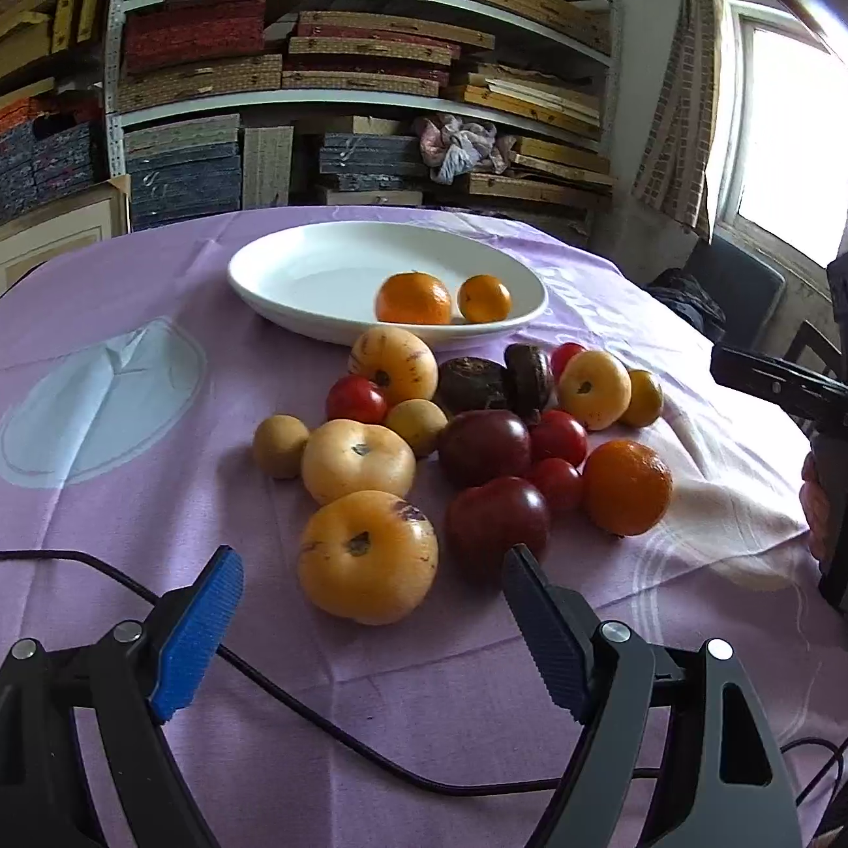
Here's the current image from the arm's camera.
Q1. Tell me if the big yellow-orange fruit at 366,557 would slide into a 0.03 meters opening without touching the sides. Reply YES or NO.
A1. NO

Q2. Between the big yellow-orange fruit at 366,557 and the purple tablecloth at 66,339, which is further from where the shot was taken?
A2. The farther one is the purple tablecloth.

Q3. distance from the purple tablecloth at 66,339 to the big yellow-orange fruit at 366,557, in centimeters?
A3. Straight line: 33.9 centimeters.

